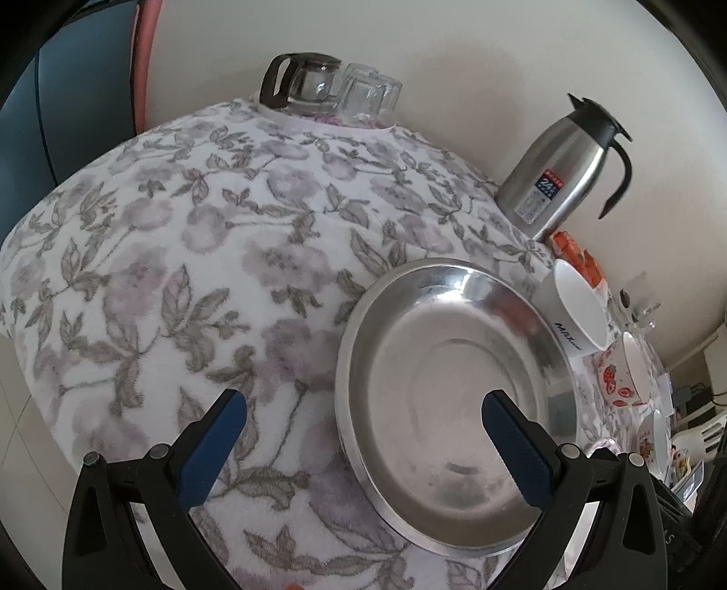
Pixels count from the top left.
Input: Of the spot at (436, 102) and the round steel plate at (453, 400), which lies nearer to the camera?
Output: the round steel plate at (453, 400)
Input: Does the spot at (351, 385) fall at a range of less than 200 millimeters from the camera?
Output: yes
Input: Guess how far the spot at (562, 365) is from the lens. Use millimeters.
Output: roughly 220 millimeters
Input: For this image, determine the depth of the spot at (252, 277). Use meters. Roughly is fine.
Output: roughly 0.20 meters
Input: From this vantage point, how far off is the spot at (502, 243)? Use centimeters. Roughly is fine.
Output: roughly 35 centimeters
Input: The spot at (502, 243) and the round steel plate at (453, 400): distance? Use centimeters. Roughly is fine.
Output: roughly 25 centimeters
